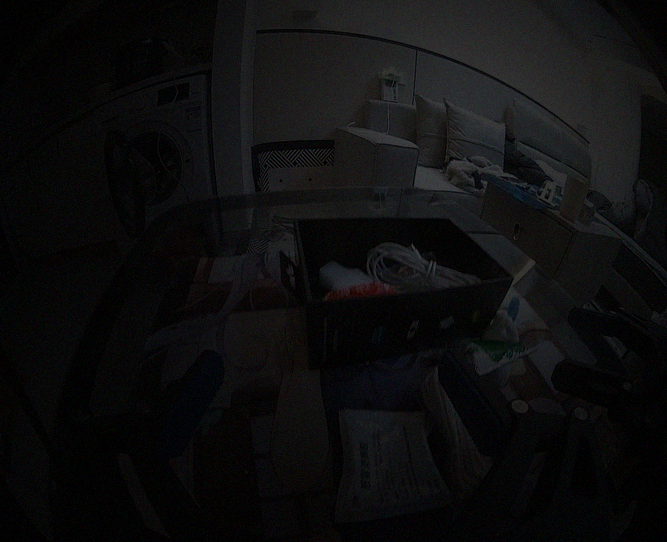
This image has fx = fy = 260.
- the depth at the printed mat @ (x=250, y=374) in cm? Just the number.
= 18.6
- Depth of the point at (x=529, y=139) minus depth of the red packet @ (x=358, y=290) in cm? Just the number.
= 124.8
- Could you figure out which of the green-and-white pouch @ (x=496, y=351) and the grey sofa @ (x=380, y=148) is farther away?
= grey sofa
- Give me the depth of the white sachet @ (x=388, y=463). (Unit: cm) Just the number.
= 12.6
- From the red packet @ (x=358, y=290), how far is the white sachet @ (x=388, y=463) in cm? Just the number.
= 11.8
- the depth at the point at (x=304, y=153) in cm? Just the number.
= 150.0
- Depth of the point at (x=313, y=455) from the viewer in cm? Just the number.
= 13.9
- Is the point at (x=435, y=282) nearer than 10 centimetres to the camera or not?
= no
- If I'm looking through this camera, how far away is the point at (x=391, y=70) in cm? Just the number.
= 118.1
